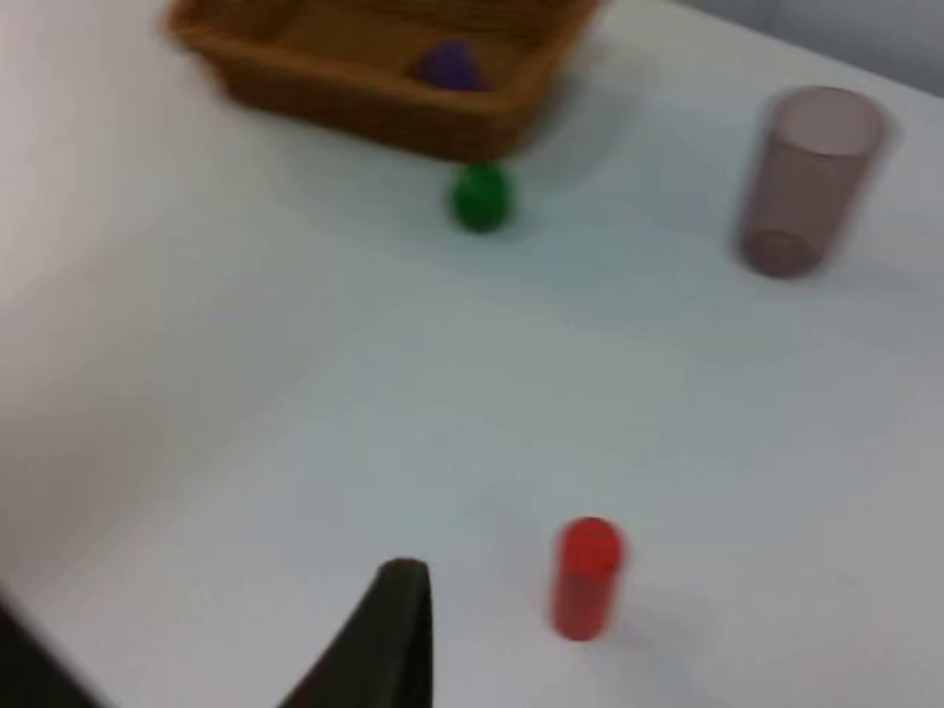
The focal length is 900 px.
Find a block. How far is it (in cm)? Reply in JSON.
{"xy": [446, 62], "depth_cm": 65.7}
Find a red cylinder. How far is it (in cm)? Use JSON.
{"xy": [589, 577], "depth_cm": 36.2}
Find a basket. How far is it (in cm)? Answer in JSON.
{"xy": [370, 103], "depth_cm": 59.9}
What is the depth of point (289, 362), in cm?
52.2
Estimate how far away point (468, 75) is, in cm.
65.6
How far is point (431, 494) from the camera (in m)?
0.460
